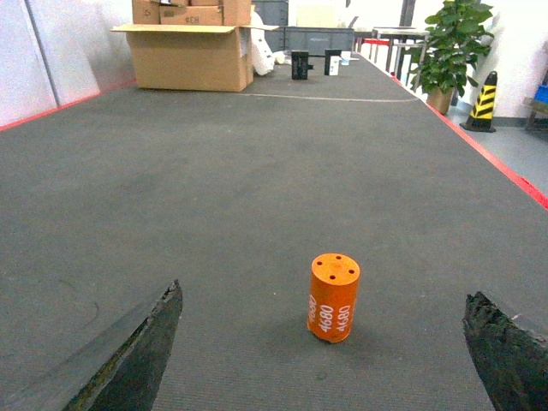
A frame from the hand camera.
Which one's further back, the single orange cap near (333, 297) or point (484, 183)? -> Point (484, 183).
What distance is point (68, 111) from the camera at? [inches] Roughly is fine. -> 44 inches.
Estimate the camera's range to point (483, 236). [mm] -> 514 millimeters.
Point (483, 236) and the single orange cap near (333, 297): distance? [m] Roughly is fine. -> 0.34 meters.
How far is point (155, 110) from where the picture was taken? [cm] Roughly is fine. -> 113 centimeters.
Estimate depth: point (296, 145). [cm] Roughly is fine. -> 87 centimeters.
